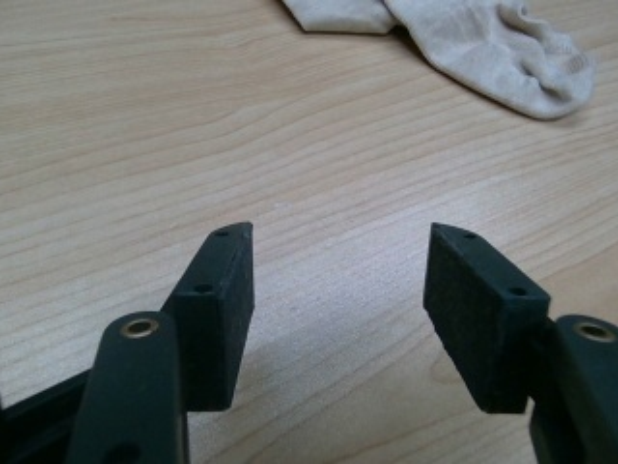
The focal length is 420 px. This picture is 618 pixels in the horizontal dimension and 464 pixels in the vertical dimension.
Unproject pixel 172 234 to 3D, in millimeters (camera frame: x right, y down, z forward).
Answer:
(-47, 1, 143)

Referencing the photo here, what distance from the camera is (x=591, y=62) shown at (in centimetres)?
21.1

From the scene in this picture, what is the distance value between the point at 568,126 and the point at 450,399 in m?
0.148

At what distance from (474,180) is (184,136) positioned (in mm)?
119

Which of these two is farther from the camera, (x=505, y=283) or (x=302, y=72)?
(x=302, y=72)

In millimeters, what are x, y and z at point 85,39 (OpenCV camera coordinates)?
(-112, -97, 208)

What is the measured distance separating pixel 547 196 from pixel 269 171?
11.1cm

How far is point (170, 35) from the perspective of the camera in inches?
8.47

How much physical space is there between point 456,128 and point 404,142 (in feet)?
0.090

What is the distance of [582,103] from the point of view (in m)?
0.194

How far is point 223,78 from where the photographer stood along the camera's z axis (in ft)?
0.647

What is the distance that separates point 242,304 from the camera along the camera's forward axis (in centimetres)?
8.7

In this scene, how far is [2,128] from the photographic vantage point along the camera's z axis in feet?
0.544

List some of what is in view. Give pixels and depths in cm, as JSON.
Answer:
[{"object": "sock", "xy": [472, 45], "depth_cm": 22.0}]

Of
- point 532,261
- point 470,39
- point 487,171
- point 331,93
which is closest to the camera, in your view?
point 532,261

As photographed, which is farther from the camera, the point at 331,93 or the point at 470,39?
the point at 470,39

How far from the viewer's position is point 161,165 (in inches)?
6.34

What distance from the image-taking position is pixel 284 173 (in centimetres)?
16.4
